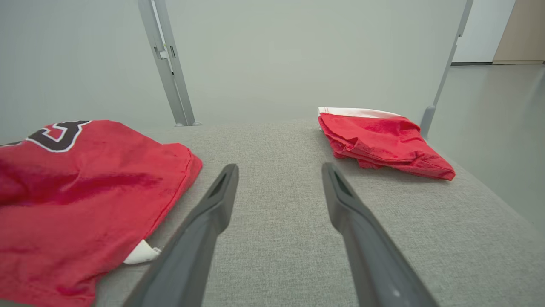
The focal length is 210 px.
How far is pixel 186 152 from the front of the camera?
0.287 metres

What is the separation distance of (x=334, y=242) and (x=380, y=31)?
29.63 inches

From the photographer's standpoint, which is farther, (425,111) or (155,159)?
(425,111)

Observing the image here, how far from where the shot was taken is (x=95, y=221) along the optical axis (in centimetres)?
19.4

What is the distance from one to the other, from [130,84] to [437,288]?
35.59 inches

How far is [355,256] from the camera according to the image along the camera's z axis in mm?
68

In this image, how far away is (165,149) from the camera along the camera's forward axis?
28.2 cm

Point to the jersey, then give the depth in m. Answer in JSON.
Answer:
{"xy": [76, 183], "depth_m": 0.203}

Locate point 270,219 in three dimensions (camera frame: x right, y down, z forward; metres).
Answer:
(-0.001, 0.074, 0.232)

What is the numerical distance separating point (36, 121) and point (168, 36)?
0.627 meters

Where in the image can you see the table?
[374,210]

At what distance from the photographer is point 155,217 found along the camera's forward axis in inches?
8.36

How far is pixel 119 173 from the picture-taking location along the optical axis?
22.1cm

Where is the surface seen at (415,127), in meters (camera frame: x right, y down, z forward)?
(0.242, -0.041, 0.348)

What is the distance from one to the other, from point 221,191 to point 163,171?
0.620 ft

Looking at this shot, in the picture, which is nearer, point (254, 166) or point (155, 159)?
point (155, 159)

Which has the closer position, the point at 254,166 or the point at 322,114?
the point at 254,166

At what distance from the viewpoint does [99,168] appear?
0.214 m

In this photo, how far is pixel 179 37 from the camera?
65.7 centimetres
